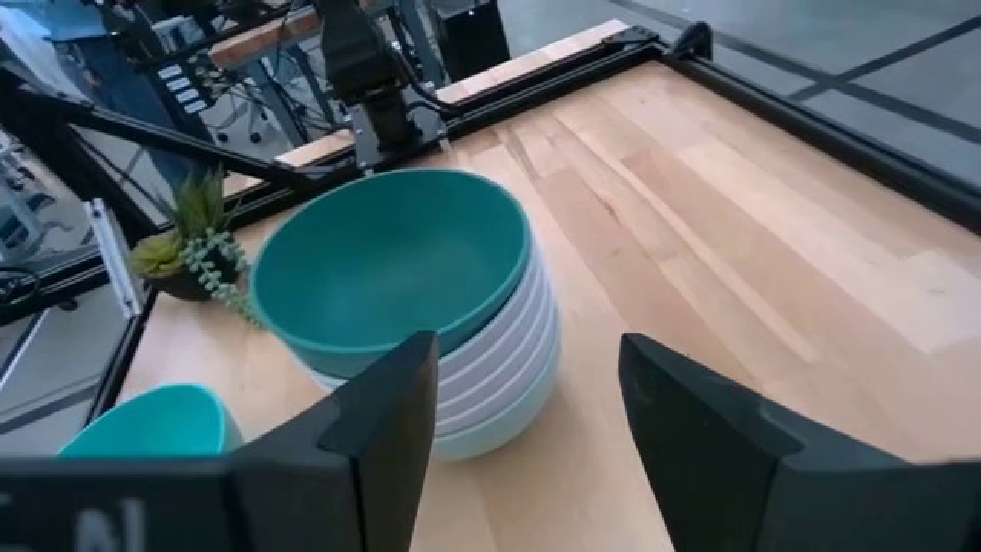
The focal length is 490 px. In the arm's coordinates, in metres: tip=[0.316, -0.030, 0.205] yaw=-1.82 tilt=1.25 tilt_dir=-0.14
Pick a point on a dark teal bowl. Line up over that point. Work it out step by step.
Dark teal bowl: at (390, 269)
Going straight down, the gripper lands: below the image
Offset right in the image ≈ -0.107 m
Offset up in the image ≈ 0.174 m
Image right, in the arm's axes = (cos(yaw), sin(yaw)) = (cos(-1.82), sin(-1.82)) = (-0.247, -0.969)
Image up, in the arm's axes = (-sin(yaw), cos(yaw)) = (0.969, -0.247)
Move = offset right * image right + offset up * image up = -0.107 * (-0.247, -0.969) + 0.174 * (0.969, -0.247) = (0.195, 0.061) m
Goal = tip + move = (0.316, -0.030) + (0.195, 0.061) = (0.511, 0.031) m
Length of the move = sqrt(0.195^2 + 0.061^2) = 0.204 m
Lined up to begin with (within 0.02 m)? 0.204 >= 0.02, so no
